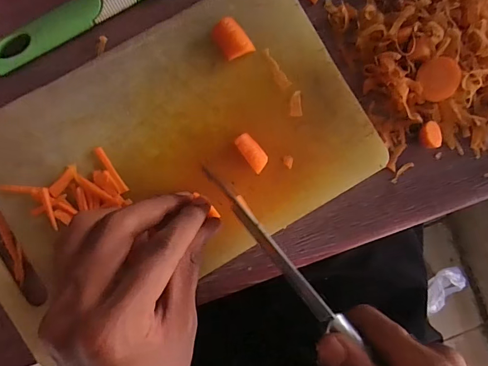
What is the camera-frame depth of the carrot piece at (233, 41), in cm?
23.3
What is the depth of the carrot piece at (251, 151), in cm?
23.0
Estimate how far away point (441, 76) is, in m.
0.236
